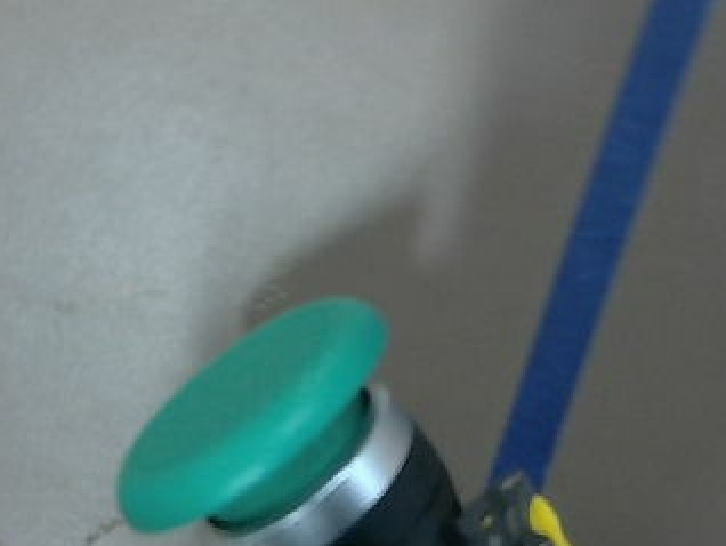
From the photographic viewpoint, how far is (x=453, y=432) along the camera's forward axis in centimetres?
18.7

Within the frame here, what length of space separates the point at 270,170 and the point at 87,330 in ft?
0.137

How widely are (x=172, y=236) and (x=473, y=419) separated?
0.061 metres

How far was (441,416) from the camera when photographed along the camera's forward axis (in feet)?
0.612

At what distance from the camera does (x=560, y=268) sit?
0.597ft

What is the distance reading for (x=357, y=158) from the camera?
178mm

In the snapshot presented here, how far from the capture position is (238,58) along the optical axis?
175 millimetres

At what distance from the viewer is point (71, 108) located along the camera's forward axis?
0.176 metres

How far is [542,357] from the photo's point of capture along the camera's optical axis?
0.606 feet

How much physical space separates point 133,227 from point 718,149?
0.100 meters

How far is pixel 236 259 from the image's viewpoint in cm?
18.1

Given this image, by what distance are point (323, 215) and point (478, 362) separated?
37mm

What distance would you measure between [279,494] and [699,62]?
0.337ft

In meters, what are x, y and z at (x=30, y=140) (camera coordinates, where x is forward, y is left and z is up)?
(0.177, 0.055, 0.022)

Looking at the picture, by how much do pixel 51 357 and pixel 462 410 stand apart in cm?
7.2

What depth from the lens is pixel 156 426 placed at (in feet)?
0.481

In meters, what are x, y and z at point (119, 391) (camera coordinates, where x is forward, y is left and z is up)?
(0.185, 0.042, -0.021)

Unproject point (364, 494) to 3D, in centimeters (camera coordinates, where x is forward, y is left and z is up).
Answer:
(12.6, 0.0, -2.6)
